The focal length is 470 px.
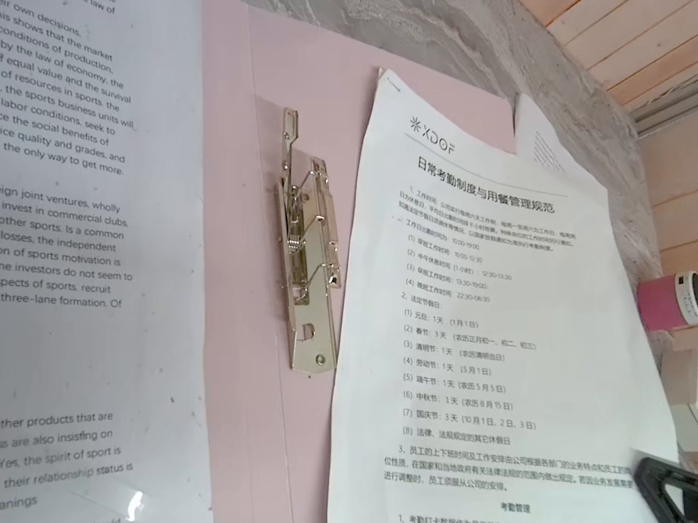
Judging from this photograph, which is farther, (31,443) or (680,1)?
(680,1)

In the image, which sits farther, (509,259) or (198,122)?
(509,259)

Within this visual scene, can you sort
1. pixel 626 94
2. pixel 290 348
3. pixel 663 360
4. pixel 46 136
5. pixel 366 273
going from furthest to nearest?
1. pixel 626 94
2. pixel 663 360
3. pixel 366 273
4. pixel 290 348
5. pixel 46 136

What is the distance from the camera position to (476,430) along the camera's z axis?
0.293 metres

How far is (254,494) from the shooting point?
20.5 centimetres

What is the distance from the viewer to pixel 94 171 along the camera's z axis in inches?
7.91

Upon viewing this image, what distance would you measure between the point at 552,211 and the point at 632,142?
396 millimetres

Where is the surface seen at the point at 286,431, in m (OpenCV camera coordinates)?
(-0.031, 0.080, 0.224)

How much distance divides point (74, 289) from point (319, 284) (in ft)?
0.378

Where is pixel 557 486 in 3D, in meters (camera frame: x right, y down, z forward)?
(0.131, 0.133, 0.283)

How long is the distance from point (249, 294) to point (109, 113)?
97 mm

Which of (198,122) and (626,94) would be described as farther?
(626,94)

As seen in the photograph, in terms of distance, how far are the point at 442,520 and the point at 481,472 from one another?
0.129 ft

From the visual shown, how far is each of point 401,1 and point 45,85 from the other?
296 millimetres

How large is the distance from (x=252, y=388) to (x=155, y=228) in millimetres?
82

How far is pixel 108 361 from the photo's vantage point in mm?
182

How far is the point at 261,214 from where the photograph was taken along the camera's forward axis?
0.827ft

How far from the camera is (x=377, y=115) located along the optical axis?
335 mm

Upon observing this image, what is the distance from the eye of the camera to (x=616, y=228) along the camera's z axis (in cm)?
61.4

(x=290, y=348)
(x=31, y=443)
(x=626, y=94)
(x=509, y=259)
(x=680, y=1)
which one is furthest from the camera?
(x=626, y=94)

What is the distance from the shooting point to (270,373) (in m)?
0.228

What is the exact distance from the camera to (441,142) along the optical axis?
37.9 centimetres

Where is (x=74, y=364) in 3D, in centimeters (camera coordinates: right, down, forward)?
(-10.6, 3.8, 17.4)
